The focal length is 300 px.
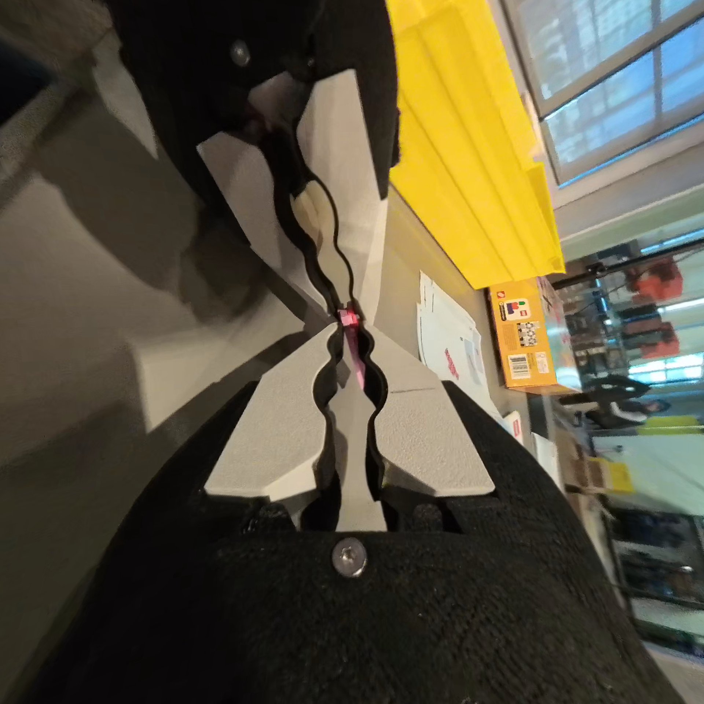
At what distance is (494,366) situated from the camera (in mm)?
405

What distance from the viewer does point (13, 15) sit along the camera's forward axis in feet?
0.343

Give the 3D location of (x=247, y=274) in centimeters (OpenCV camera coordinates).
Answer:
(-5.4, -4.0, 15.3)

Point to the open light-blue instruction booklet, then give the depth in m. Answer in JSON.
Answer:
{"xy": [446, 343], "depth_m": 0.307}

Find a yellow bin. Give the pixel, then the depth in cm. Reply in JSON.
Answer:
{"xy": [476, 160], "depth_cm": 25.2}

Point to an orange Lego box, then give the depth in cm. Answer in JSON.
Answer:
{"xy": [521, 339], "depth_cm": 40.0}

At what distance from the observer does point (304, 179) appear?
0.462 feet

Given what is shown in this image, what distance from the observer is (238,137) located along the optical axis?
0.112m

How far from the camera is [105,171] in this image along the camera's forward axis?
116mm

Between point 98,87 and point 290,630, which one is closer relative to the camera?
point 290,630

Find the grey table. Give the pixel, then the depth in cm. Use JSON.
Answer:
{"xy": [68, 362], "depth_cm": 9.7}

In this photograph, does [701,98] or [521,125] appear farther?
[701,98]

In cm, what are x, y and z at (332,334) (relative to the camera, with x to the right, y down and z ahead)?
(-0.8, -0.7, 12.1)

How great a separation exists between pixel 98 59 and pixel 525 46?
305.4cm

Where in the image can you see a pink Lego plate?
[356,358]

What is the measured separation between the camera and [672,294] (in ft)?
10.220

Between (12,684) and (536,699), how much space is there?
0.407 ft

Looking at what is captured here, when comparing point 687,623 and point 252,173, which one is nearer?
point 252,173

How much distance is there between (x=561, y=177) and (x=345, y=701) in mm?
3819

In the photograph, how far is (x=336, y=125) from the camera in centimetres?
10.4

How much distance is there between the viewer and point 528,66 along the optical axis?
2.125 meters
